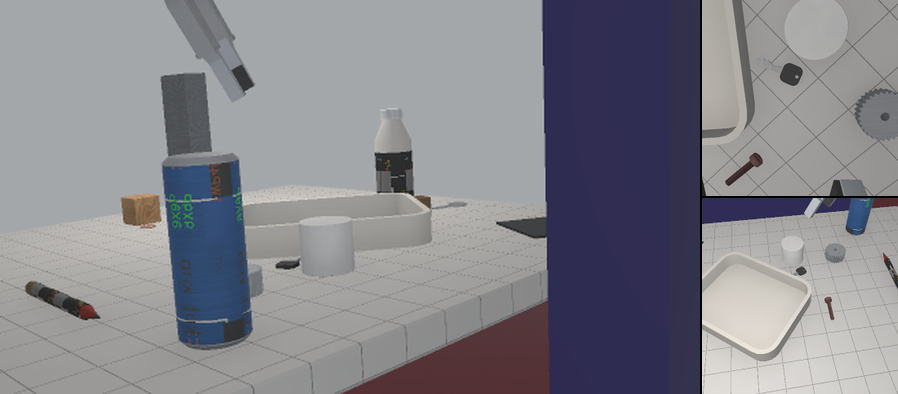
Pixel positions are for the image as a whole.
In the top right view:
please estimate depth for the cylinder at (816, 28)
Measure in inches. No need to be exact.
approximately 8 inches
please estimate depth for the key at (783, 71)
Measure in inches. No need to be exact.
approximately 10 inches
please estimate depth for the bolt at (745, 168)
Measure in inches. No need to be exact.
approximately 11 inches
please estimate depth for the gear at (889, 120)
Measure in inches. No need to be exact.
approximately 10 inches
